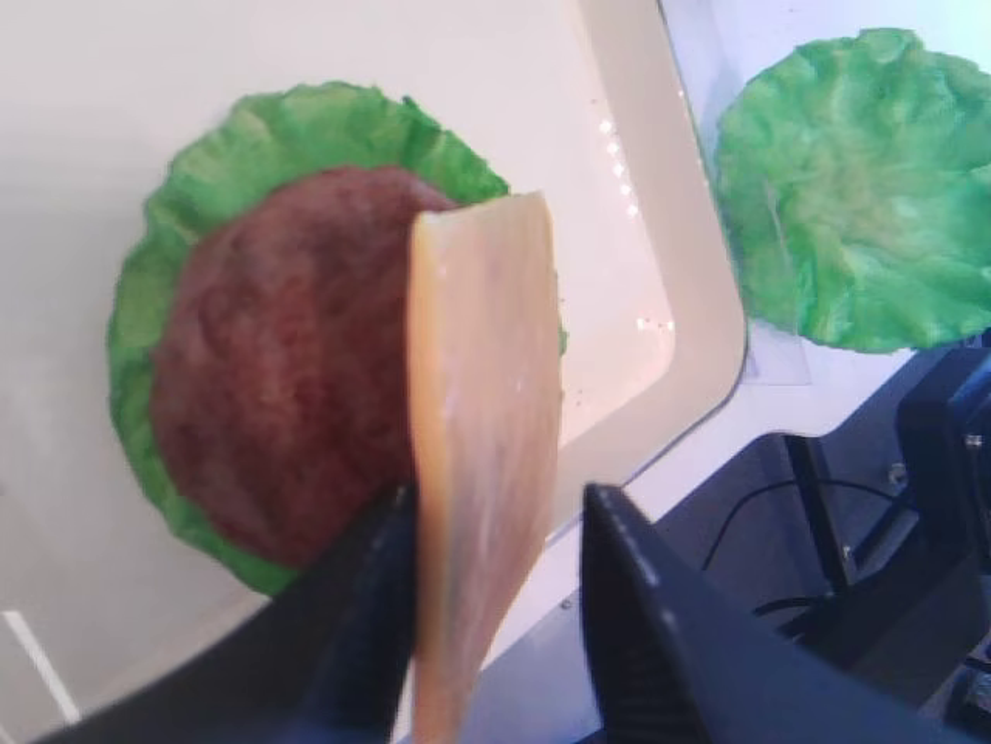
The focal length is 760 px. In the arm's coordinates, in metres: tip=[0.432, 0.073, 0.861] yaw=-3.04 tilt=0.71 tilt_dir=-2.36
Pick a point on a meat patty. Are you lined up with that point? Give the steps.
Meat patty: pixel (281, 420)
Where the gripper would land if lowered straight down: (383, 482)
Gap right in the picture ≈ -0.023 m
Gap up in the picture ≈ 0.013 m
Picture right, in the arm's axes = (cos(yaw), sin(yaw)) = (cos(-3.04), sin(-3.04)) = (-0.995, -0.101)
Picture up, in the arm's axes = (-sin(yaw), cos(yaw)) = (0.101, -0.995)
Move = gap right × picture right + gap up × picture up = -0.023 × (-0.995, -0.101) + 0.013 × (0.101, -0.995) = (0.024, -0.011) m
New position = tip + move = (0.432, 0.073) + (0.024, -0.011) = (0.456, 0.062) m
Length of the move = √(0.024² + (-0.011)²) = 0.026 m
Lined up (within 0.02 m)? 0.026 ≥ 0.02, so no
